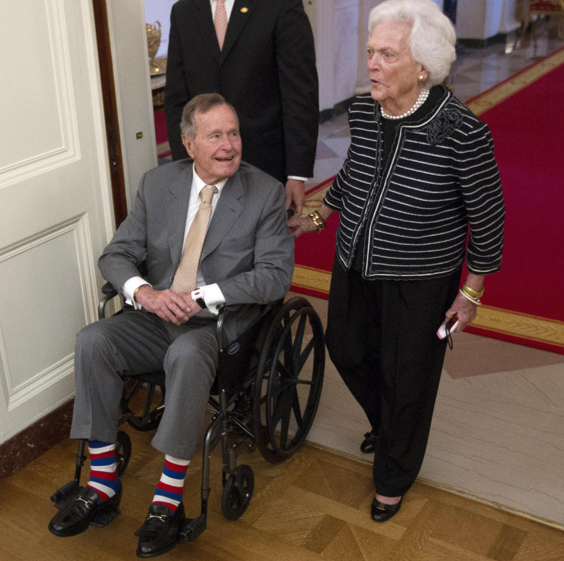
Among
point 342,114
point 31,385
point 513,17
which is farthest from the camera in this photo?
point 513,17

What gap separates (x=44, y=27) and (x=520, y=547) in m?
2.16

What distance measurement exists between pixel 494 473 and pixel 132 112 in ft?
5.93

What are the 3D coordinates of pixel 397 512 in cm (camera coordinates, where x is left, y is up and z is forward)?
(-37, -73, 243)

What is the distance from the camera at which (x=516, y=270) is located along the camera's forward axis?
399cm

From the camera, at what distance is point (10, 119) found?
2.35m

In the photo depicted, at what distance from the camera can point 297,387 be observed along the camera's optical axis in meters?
3.21

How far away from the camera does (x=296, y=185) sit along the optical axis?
9.07 feet

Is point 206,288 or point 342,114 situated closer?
point 206,288

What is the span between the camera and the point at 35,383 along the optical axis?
2.66 m

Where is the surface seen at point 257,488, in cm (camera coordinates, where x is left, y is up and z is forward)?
(8, -69, 254)

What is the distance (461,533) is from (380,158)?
3.81ft

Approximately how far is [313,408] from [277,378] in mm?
221

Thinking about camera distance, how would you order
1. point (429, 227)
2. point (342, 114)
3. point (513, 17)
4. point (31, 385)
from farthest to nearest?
point (513, 17)
point (342, 114)
point (31, 385)
point (429, 227)

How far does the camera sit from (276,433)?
9.17ft

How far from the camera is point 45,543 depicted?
90.8 inches

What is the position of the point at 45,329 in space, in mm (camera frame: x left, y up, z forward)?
(820, -170, 2649)

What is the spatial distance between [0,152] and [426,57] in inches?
51.4

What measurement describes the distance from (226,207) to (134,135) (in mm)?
693

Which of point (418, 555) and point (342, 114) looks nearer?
point (418, 555)

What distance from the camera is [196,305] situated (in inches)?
88.6

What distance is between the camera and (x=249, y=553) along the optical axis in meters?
2.26

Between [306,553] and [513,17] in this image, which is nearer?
[306,553]
